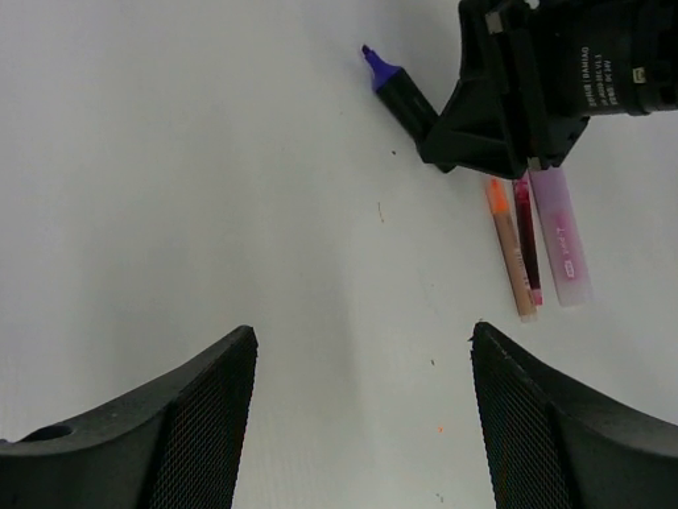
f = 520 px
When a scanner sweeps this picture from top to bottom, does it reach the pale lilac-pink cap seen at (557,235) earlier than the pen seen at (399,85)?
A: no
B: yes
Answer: A
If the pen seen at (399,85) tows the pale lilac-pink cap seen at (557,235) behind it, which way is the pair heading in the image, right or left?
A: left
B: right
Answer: A
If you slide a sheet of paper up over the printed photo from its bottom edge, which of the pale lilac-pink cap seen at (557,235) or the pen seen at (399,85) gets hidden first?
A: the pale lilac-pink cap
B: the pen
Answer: A
